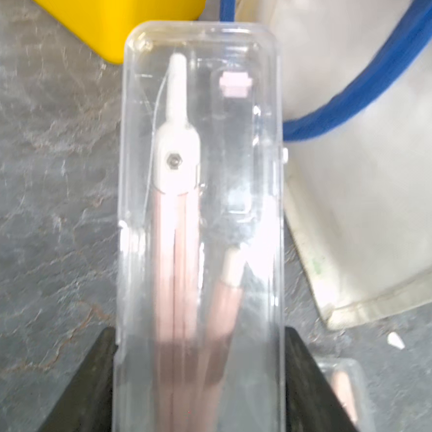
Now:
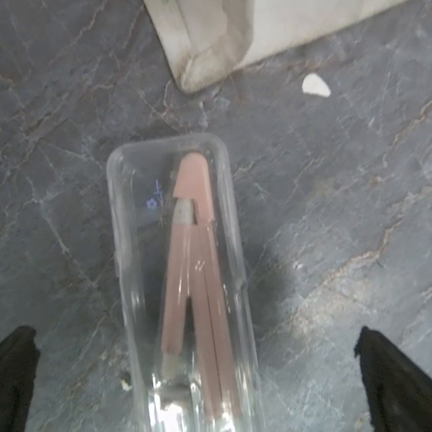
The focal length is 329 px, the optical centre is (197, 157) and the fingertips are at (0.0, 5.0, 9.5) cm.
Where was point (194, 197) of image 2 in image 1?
[345, 402]
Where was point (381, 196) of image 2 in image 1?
out of view
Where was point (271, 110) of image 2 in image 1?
[373, 350]
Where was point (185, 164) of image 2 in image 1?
[338, 377]
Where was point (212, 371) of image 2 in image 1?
out of view
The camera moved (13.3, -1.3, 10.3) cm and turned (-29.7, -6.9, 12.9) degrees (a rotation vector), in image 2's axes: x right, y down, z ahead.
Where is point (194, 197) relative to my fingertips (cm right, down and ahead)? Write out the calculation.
In image 1: (345, 402)
Lens distortion: small
With the camera's turn undone = (345, 402) rotated by (29.7, 6.9, -12.9) degrees = (391, 170)
Disparity in x = 391 - 194 = 197 px
Pixels from centre = 391 - 197 = 194 px
Depth = (focal length * move right - pixels from centre * move ahead) / disparity = (329 * 13.3 - 194 * 10.3) / 197 = (4375.7 - 1998.2) / 197 = 2377.5 / 197 = 12.1 cm
Right of the camera = (x - centre x) * depth / focal length = (194 - 197) * 12.1 / 329 = -0.1 cm
Down from the camera = (y - centre y) * depth / focal length = (197 - 157) * 12.1 / 329 = 1.5 cm
From the fingertips = (right, down, depth) - fingertips = (-0.1, 1.5, 12.1) - (0.0, 5.0, 9.5) = (-0.1, -3.5, 2.6) cm
Would the fingertips close on that exact spot? no
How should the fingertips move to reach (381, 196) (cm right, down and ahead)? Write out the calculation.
In image 1: out of view, so can't triangulate
Depth by eye: about 13.5 cm
Right of the camera = (x - centre x) * depth / focal length = (381 - 197) * 13.5 / 329 = 7.6 cm
Down from the camera = (y - centre y) * depth / focal length = (196 - 157) * 13.5 / 329 = 1.6 cm
From the fingertips = (right, down, depth) - fingertips = (7.6, 1.6, 13.5) - (0.0, 5.0, 9.5) = (7.6, -3.4, 4.0) cm
Would the fingertips close on that exact spot? no
